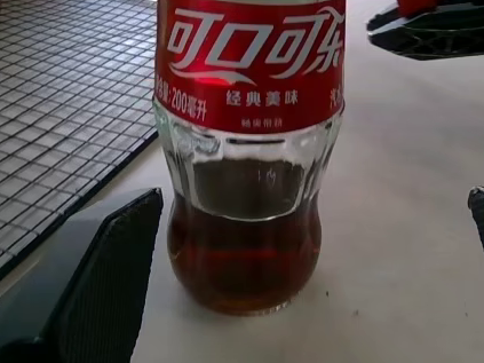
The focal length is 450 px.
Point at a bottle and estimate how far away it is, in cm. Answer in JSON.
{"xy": [275, 101], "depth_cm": 11.6}
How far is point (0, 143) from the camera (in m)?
0.210
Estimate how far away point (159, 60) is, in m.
0.124
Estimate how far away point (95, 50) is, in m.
0.305
